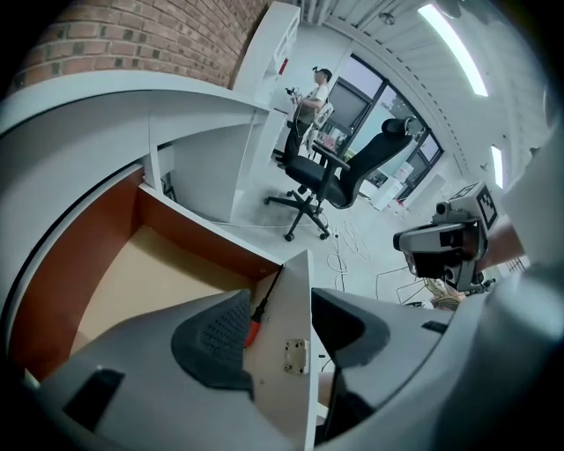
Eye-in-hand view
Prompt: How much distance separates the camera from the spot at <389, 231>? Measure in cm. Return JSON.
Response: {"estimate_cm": 216}

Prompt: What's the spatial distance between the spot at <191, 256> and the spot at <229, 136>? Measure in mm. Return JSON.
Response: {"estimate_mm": 575}

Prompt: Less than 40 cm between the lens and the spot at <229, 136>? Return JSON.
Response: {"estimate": false}

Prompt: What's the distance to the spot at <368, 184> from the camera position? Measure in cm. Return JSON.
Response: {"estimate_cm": 307}

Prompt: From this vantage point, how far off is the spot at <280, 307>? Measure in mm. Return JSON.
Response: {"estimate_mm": 179}

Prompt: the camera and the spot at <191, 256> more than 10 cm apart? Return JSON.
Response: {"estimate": true}

